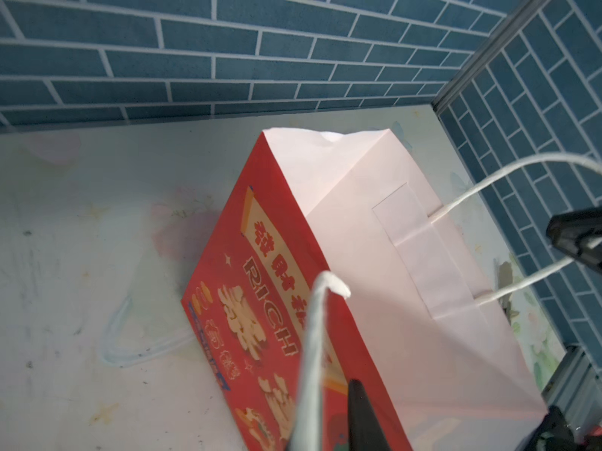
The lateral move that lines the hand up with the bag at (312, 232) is 0.9 cm left.
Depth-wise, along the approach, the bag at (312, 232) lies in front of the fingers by 4.7 cm.
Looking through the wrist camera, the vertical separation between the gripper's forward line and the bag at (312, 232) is 4.0 cm up.
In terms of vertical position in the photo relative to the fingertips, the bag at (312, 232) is further up.
